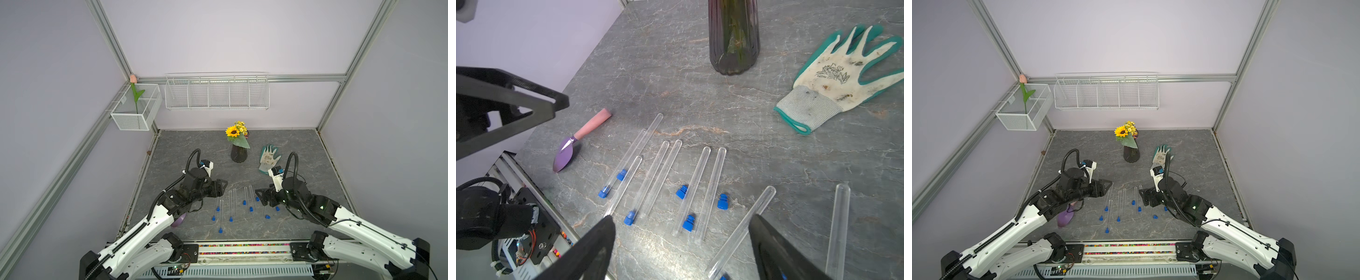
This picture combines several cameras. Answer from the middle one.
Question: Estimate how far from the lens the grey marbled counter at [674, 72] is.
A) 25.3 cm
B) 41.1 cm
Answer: B) 41.1 cm

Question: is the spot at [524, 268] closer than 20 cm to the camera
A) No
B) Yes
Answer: A) No

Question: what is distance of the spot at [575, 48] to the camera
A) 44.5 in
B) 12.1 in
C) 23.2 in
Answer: C) 23.2 in

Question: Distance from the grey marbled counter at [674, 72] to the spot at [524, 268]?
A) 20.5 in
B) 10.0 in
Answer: A) 20.5 in

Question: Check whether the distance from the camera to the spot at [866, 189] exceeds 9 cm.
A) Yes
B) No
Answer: A) Yes

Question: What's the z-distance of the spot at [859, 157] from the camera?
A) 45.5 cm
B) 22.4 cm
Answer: B) 22.4 cm

